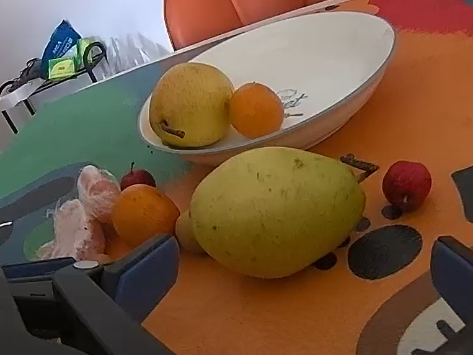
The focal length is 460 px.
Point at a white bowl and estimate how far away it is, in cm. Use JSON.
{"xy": [326, 62], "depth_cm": 38.1}
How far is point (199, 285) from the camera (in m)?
0.232
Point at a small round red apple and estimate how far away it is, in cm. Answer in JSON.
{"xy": [405, 180], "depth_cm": 22.2}
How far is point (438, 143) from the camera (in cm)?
27.1
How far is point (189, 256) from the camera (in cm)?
25.4
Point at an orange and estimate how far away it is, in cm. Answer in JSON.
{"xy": [253, 108], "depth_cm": 30.4}
